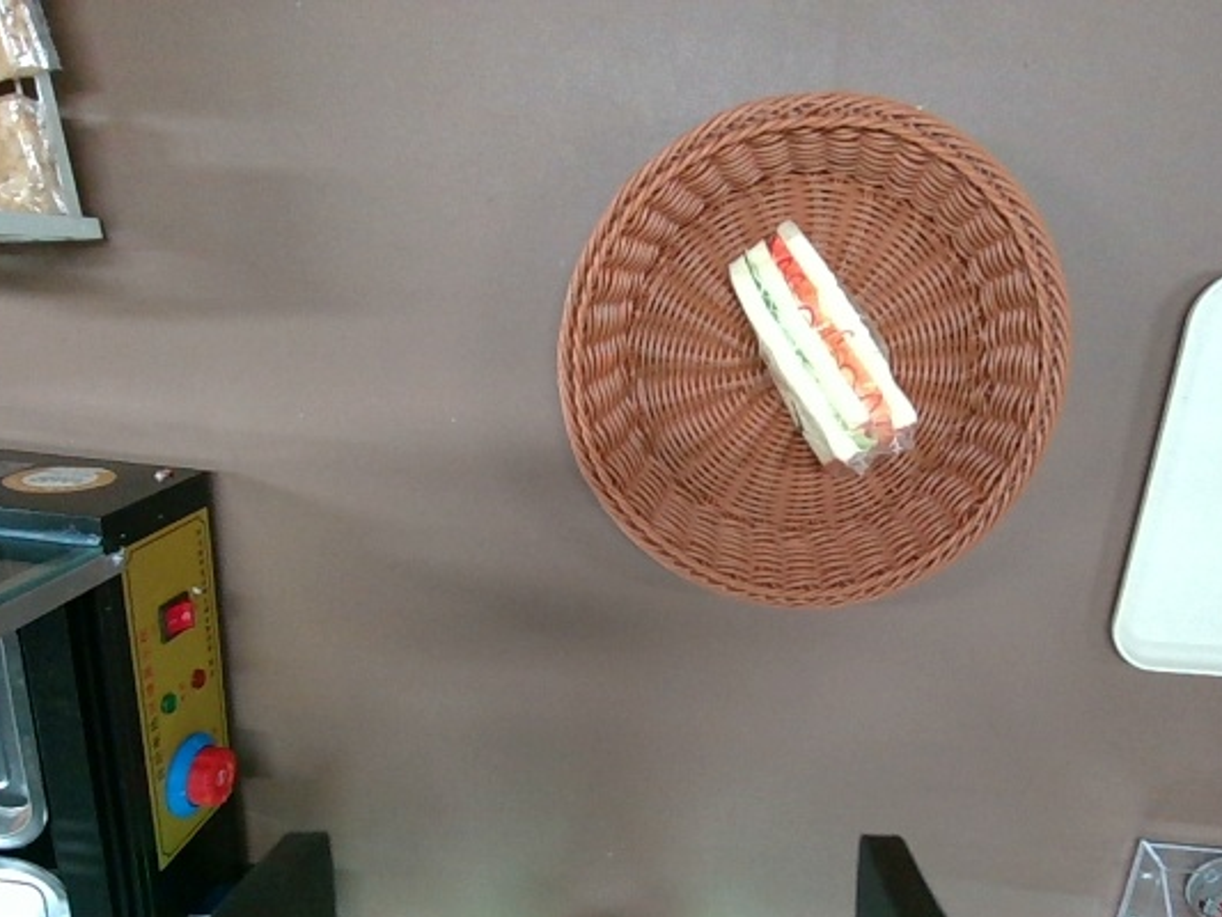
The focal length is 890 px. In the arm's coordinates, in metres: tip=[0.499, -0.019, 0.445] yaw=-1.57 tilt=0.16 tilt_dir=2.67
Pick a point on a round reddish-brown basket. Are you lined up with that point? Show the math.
Round reddish-brown basket: pixel (663, 436)
Going straight down, the gripper lands at: (694, 439)
Offset right in the picture ≈ -0.019 m
Offset up in the picture ≈ 0.002 m
Picture right, in the arm's axes = (cos(yaw), sin(yaw)) = (cos(-1.57), sin(-1.57)) = (0.001, -1.000)
Picture up, in the arm's axes = (-sin(yaw), cos(yaw)) = (1.000, 0.001)
Move = offset right × picture right + offset up × picture up = -0.019 × (0.001, -1.000) + 0.002 × (1.000, 0.001) = (0.002, 0.019) m
Goal = tip + move = (0.499, -0.019) + (0.002, 0.019) = (0.501, 0.000) m
Length of the move = √(0.002² + 0.019²) = 0.019 m
Lined up (within 0.02 m)? 0.019 < 0.02, so yes
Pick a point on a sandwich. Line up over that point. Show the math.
Sandwich: pixel (824, 358)
Going straight down, the gripper lands at: (694, 439)
Offset right in the picture ≈ 0.073 m
Offset up in the picture ≈ 0.058 m
Picture right, in the arm's axes = (cos(yaw), sin(yaw)) = (cos(-1.57), sin(-1.57)) = (0.001, -1.000)
Picture up, in the arm's axes = (-sin(yaw), cos(yaw)) = (1.000, 0.001)
Move = offset right × picture right + offset up × picture up = 0.073 × (0.001, -1.000) + 0.058 × (1.000, 0.001) = (0.058, -0.073) m
Goal = tip + move = (0.499, -0.019) + (0.058, -0.073) = (0.557, -0.092) m
Length of the move = √(0.058² + (-0.073)²) = 0.093 m
Lined up already (within 0.02 m)? 0.093 ≥ 0.02, so no
